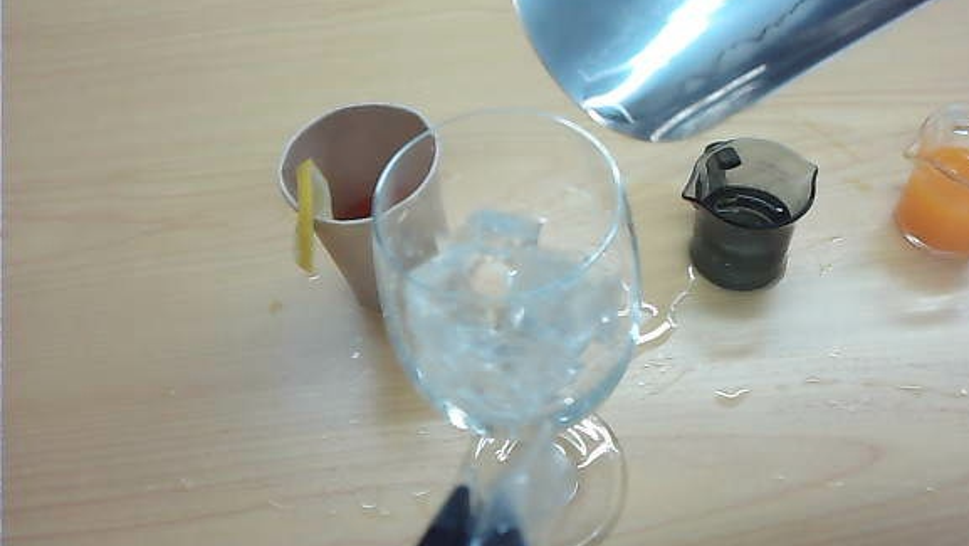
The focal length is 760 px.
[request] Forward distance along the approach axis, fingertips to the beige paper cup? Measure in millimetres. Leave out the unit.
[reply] 287
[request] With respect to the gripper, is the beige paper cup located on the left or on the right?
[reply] left
